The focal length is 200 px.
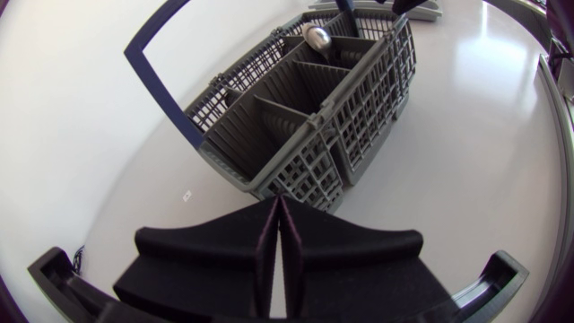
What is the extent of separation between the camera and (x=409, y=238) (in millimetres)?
40

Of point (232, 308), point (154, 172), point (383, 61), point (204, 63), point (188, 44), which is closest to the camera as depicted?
point (232, 308)

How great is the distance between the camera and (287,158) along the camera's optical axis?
114 mm

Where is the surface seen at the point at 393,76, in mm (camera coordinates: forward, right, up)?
(154, 103, 62)

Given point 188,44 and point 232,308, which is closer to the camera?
point 232,308

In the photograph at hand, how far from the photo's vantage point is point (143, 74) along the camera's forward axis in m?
0.099

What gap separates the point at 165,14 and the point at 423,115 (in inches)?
10.84

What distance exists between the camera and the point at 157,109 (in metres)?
0.556

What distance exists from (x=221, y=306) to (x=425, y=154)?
0.732ft

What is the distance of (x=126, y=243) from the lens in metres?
0.306

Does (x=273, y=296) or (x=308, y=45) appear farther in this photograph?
(x=308, y=45)

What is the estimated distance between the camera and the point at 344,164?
0.509ft

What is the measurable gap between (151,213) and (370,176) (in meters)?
0.378

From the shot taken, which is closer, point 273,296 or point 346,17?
point 273,296

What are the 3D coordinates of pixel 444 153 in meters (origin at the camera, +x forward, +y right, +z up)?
(0.164, 0.177, -0.008)

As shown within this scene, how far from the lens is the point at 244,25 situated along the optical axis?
667 millimetres

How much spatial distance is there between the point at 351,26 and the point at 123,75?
599 mm

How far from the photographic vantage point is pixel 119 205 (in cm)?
40.7

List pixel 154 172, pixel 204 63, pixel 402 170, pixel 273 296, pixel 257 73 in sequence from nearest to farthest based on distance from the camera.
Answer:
pixel 273 296
pixel 402 170
pixel 257 73
pixel 154 172
pixel 204 63

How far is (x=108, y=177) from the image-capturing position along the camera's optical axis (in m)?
0.481

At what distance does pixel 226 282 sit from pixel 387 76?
17.6 cm

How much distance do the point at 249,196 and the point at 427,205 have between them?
0.665ft

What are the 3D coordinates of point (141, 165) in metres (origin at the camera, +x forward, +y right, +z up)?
(0.465, -0.377, -0.053)
